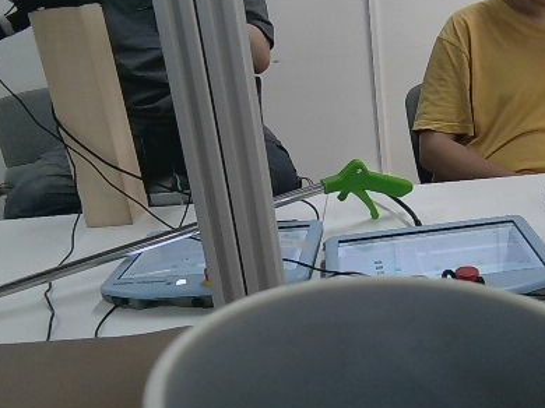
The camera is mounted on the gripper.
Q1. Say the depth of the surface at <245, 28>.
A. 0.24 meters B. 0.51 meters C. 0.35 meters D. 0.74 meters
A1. B. 0.51 meters

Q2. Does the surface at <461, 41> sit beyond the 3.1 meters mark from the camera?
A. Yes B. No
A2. B. No

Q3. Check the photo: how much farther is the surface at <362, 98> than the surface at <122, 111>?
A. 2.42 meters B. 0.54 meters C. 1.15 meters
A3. C. 1.15 meters

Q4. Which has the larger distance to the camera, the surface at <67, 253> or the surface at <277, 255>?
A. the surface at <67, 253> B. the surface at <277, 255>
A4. A. the surface at <67, 253>

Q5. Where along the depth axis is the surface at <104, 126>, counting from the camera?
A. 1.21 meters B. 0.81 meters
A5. A. 1.21 meters

